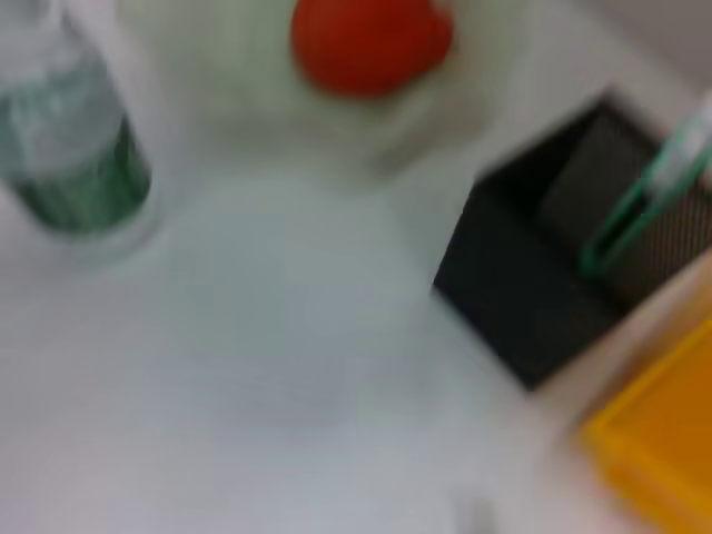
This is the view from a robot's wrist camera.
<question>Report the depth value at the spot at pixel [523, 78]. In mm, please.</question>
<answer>Around 405 millimeters.</answer>
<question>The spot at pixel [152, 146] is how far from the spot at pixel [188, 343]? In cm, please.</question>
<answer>Around 11.5 centimeters.</answer>
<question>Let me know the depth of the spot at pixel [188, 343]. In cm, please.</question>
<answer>Around 31.9 centimeters.</answer>
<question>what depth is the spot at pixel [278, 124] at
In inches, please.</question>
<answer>Around 14.8 inches.</answer>
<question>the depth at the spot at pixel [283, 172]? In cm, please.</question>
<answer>Around 36.5 centimeters.</answer>
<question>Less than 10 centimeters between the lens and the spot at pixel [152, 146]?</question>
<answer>No.</answer>
